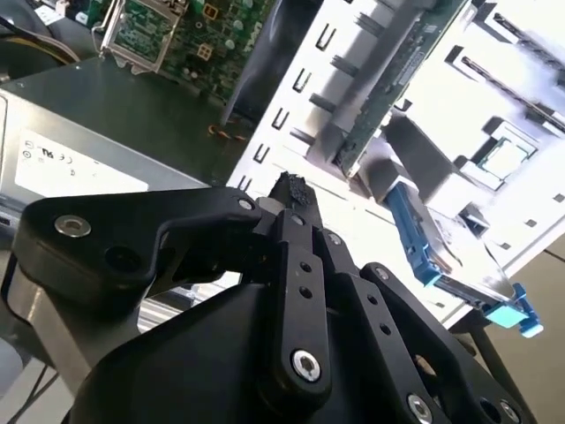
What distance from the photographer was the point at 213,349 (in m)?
0.065

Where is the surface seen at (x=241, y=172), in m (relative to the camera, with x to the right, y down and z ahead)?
(-0.023, -0.022, 0.199)

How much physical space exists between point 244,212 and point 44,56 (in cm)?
33.7

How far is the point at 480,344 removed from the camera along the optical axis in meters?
1.459

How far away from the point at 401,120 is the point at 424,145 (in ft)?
0.213

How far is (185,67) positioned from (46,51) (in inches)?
5.09

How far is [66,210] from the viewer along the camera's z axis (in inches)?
2.88

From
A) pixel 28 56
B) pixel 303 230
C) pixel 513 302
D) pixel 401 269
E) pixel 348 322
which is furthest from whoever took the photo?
pixel 401 269

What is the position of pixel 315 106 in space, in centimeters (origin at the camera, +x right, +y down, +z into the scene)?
(3.4, -10.4, 34.7)

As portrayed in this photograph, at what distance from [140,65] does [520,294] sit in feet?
1.242

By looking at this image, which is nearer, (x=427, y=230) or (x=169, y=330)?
(x=169, y=330)

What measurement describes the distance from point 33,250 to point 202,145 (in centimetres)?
20.2

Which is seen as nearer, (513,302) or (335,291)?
(335,291)

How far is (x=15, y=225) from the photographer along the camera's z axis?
0.232m

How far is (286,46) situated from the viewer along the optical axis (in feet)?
0.586

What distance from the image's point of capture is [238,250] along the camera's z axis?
0.361 ft

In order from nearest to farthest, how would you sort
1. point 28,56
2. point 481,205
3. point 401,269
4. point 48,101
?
point 48,101
point 28,56
point 481,205
point 401,269

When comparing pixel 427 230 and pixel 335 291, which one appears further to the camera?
pixel 427 230

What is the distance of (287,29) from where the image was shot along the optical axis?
0.175m

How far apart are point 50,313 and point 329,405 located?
55 mm

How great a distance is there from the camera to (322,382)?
6.1 centimetres

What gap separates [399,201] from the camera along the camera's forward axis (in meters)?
0.330

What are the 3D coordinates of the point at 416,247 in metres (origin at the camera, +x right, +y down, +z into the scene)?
(0.106, 0.029, 0.275)
